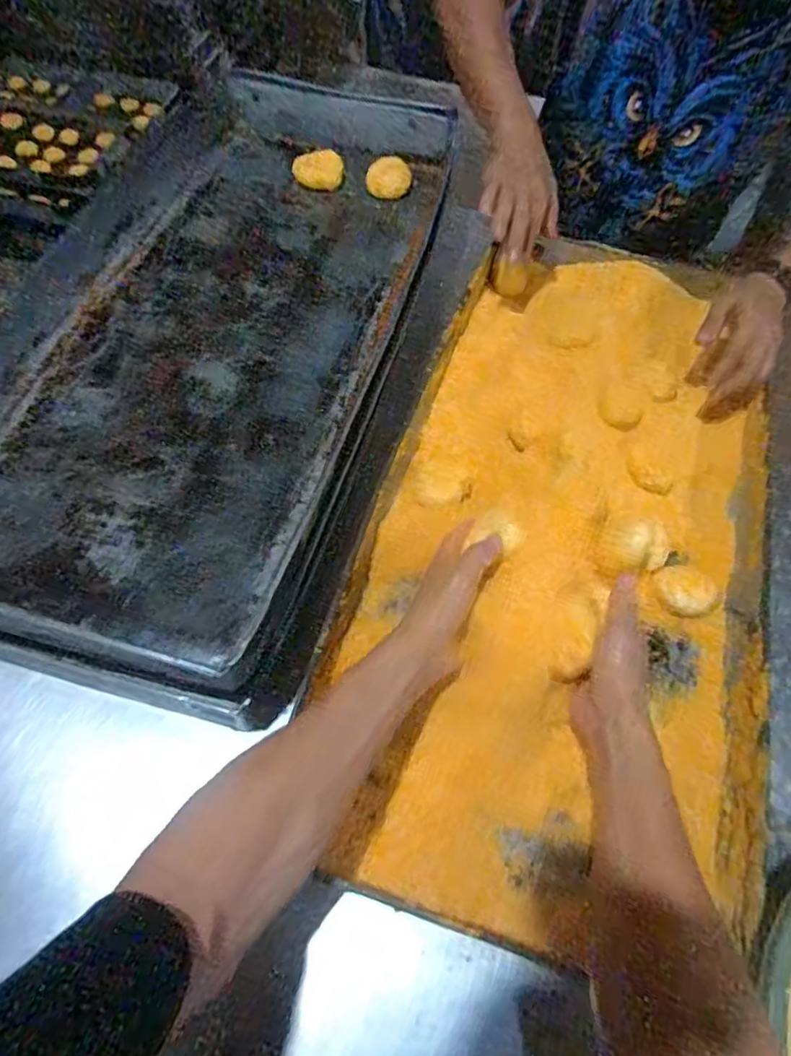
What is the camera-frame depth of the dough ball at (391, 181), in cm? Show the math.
Opposite edges: (365, 179), (412, 178)
Physical span across the line of sight ≈ 6.6 cm
Apparent span = √((412 - 365)² + (179 - 178)²) = 47 px
Focal length ≈ 580 px
Depth = focal length × physical span / apparent span = 580 × 6.6 / 47 = 81.4 cm
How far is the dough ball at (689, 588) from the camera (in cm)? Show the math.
Opposite edges: (654, 591), (718, 591)
Physical span across the line of sight ≈ 6.2 cm
Apparent span = 718 - 654 = 64 px
Depth = focal length × physical span / apparent span = 580 × 6.2 / 64 = 56.2 cm
